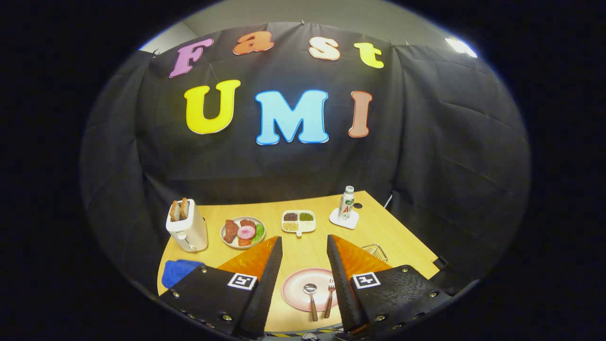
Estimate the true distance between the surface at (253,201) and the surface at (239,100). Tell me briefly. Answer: Close to 46.9 cm.
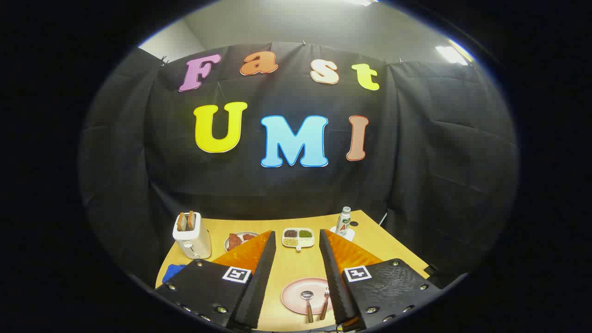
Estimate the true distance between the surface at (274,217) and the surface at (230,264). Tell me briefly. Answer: Close to 59.1 cm.
